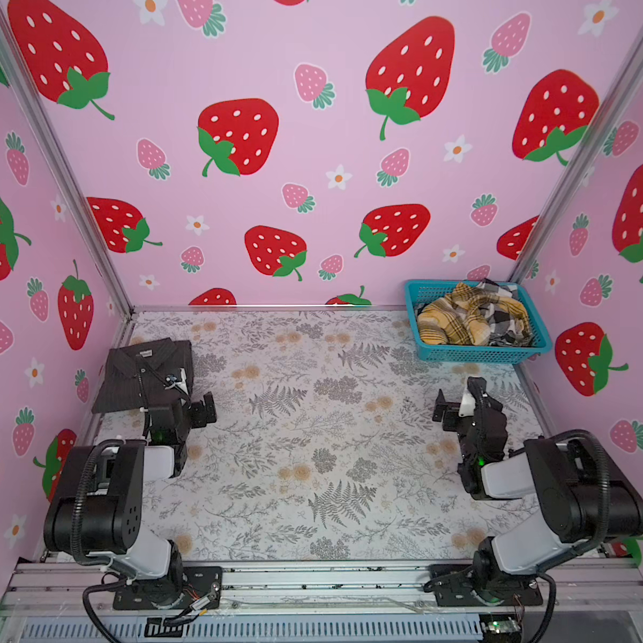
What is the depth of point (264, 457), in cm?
92.6
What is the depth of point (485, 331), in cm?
103.8
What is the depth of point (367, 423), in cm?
98.6
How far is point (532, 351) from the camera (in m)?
1.042
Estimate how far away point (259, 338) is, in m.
1.163
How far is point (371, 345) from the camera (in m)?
1.146
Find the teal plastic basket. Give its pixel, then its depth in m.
(432, 353), 1.055 m
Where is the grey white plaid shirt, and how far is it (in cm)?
(505, 329), 101.5 cm
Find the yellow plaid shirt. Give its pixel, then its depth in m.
(455, 319), 1.056 m
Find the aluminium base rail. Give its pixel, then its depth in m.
(598, 599), 0.738 m
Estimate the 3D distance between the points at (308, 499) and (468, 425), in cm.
37.9
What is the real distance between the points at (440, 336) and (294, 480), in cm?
53.1
